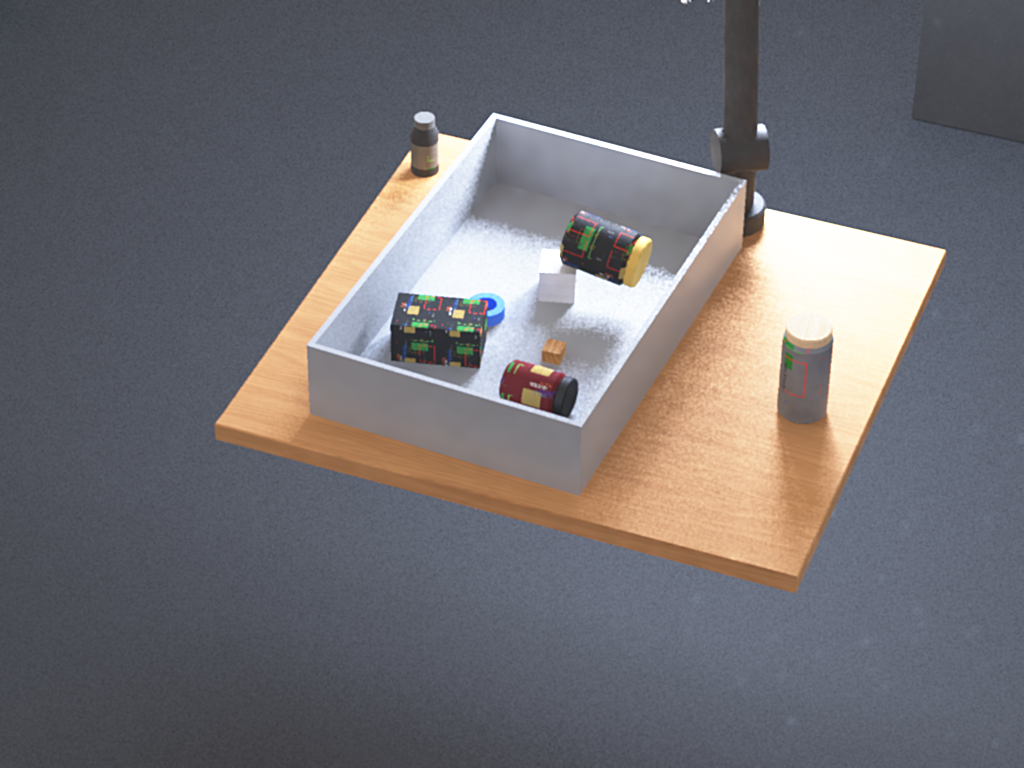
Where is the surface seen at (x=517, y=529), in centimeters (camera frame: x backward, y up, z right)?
(-499.3, -24.2, 0.9)

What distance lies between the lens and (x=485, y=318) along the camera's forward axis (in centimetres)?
417.1

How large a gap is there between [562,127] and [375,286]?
1.792m

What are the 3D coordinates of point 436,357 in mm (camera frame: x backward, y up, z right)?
(-4157, 37, -105)

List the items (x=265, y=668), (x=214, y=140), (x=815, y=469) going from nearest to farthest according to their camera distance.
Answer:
(x=815, y=469) < (x=265, y=668) < (x=214, y=140)

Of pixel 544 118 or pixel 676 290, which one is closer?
pixel 676 290

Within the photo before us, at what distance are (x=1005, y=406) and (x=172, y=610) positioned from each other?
59.25 inches

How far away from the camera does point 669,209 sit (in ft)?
14.402

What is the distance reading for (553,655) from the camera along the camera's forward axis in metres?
4.766

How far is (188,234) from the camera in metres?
5.614

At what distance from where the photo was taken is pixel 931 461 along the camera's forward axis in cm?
513.3

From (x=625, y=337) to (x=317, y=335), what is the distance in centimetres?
46.1

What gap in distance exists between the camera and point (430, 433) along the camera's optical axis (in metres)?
4.012

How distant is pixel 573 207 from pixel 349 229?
1243 mm

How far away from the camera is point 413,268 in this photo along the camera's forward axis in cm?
428.0

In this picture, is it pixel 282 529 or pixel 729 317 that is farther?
pixel 282 529

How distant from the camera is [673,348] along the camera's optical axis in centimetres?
419.3
